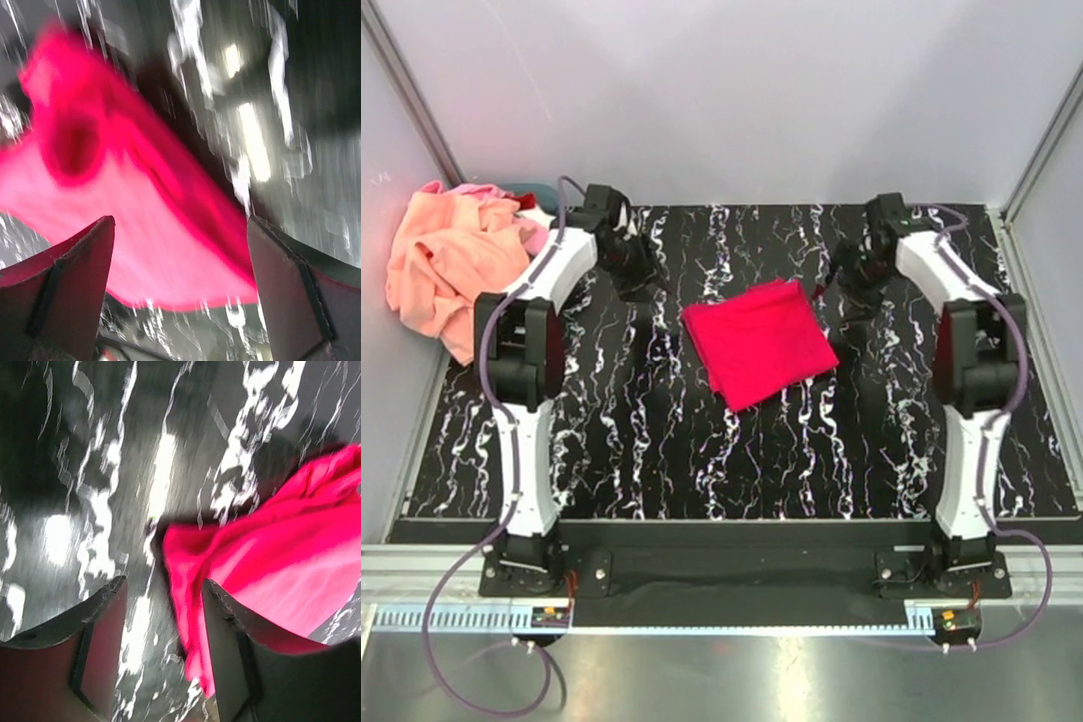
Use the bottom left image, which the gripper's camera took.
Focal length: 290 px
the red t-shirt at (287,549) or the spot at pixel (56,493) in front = spot at pixel (56,493)
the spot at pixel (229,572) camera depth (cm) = 21.2
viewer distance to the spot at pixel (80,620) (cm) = 8.4
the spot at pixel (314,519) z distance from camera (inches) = 9.5
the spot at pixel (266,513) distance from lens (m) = 0.242
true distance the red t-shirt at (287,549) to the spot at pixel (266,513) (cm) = 3.5
